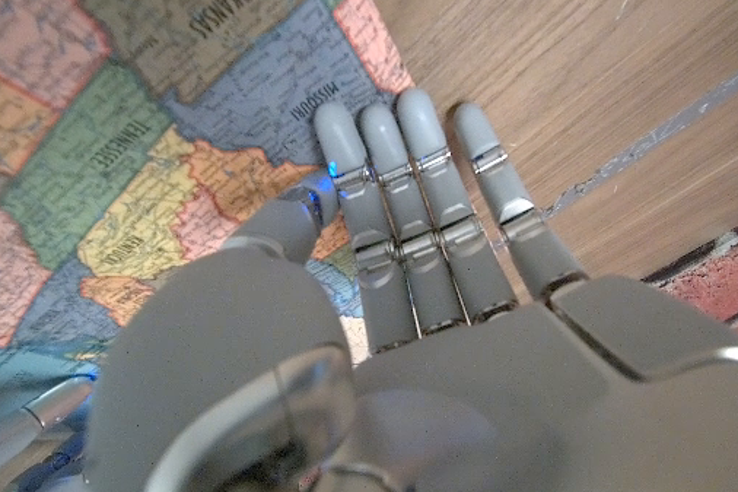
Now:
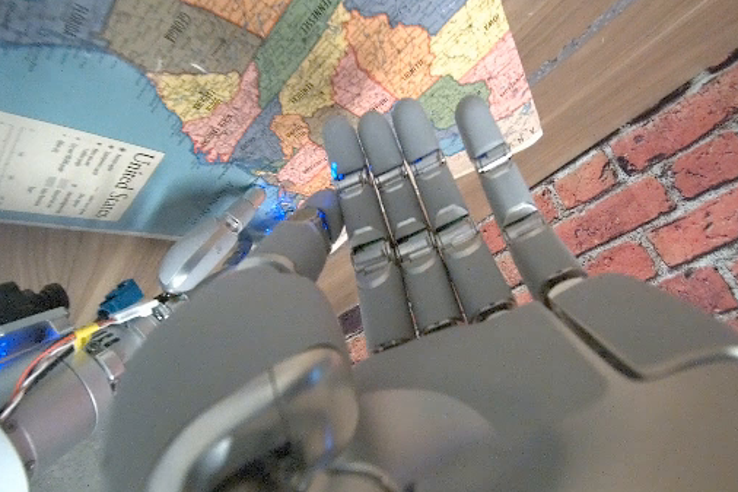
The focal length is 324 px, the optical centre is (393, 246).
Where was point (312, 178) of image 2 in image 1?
hidden
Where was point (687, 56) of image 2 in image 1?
[713, 214]
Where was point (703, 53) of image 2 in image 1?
[731, 213]
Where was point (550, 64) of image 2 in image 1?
[544, 213]
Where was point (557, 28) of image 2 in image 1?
[554, 169]
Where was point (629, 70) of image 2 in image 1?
[646, 226]
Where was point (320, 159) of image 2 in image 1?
hidden
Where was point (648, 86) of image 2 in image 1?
[666, 244]
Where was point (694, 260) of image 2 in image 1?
out of view
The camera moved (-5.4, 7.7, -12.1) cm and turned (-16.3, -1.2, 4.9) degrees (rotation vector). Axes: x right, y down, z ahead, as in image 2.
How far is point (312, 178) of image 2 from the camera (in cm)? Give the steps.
Match in image 1: hidden, so can't triangulate
Depth by eye ≈ 34.6 cm
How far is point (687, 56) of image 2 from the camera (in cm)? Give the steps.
Match in image 1: (713, 214)
Lens distortion: small, but non-square pixels can throw off triangulation
Depth by eye ≈ 41.7 cm
